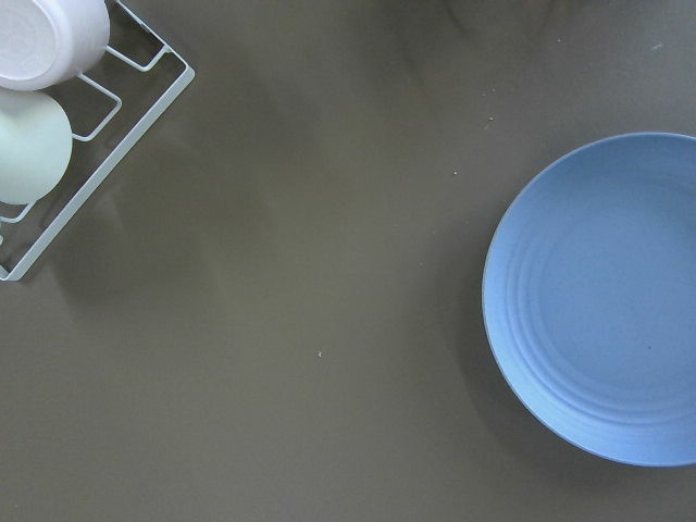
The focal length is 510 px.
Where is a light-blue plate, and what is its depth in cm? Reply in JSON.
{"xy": [591, 272], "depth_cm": 36.8}
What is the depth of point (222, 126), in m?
0.403
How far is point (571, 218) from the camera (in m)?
0.368
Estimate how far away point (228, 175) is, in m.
0.401
